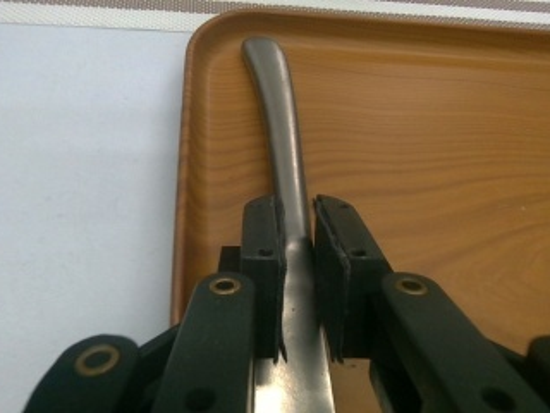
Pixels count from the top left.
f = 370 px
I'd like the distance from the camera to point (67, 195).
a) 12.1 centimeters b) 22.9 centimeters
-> a
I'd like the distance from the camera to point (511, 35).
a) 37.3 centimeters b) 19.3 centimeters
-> b
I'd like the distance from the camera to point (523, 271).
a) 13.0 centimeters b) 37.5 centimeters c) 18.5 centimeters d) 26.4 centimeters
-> a
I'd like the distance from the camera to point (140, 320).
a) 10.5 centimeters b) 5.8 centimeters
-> a
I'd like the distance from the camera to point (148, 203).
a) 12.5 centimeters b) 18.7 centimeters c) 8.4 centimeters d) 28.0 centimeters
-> a
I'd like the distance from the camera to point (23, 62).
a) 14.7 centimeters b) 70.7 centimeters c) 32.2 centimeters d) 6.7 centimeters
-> a
